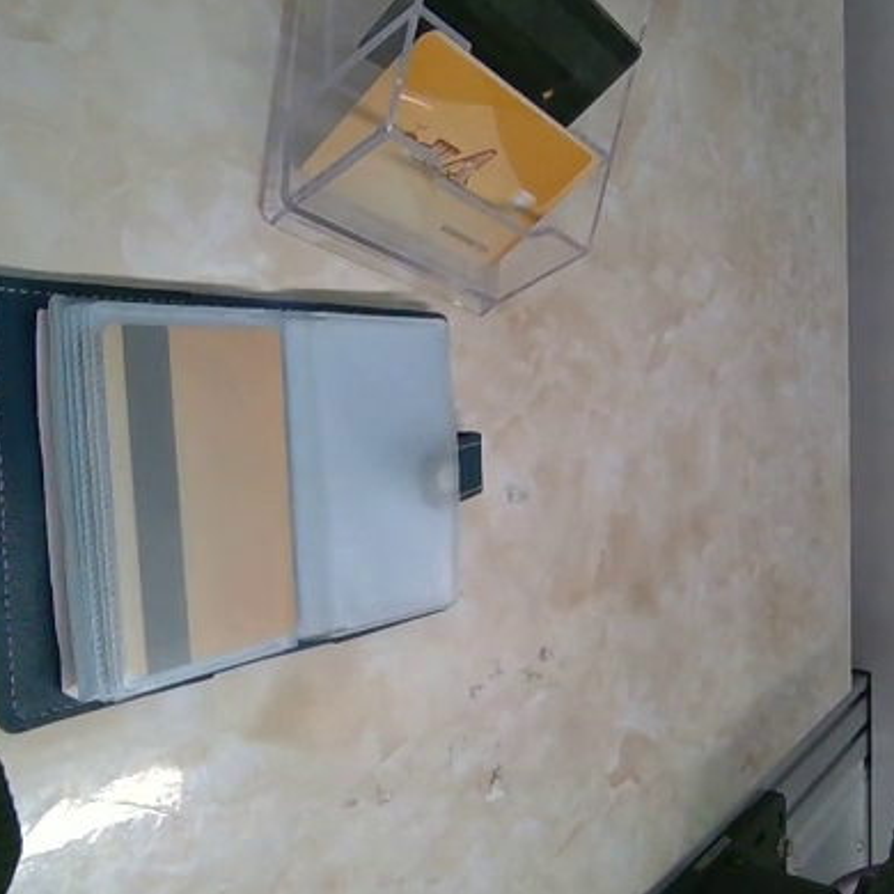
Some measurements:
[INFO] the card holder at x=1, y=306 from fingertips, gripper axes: 101 millimetres left, then 19 millimetres up, then 126 millimetres forward
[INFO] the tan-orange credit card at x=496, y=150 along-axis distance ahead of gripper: 227 millimetres
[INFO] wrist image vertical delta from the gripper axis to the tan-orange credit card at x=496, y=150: 41 millimetres up
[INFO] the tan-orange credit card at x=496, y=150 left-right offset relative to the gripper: 12 millimetres right
